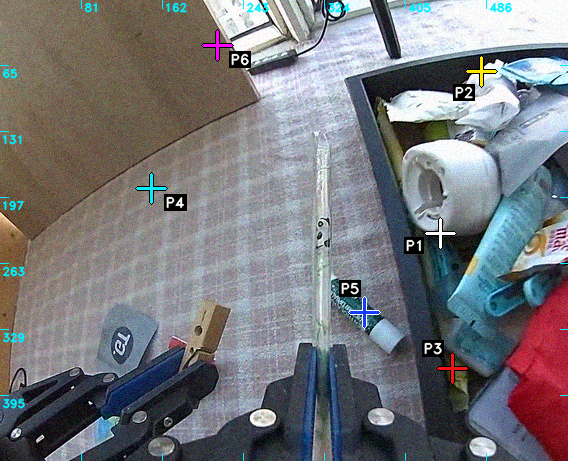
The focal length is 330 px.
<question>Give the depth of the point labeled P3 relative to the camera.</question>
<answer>around 15.3 cm</answer>
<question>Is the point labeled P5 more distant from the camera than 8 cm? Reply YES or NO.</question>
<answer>YES</answer>
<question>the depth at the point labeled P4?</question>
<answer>around 38.5 cm</answer>
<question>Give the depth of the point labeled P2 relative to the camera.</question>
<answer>around 18.5 cm</answer>
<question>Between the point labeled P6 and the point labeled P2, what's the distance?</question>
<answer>around 26.3 cm</answer>
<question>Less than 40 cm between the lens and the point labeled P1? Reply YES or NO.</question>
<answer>YES</answer>
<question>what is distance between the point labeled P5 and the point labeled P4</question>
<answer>around 30.4 cm</answer>
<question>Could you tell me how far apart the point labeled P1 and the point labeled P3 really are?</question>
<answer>around 7.6 cm</answer>
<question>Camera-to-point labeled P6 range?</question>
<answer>around 31.7 cm</answer>
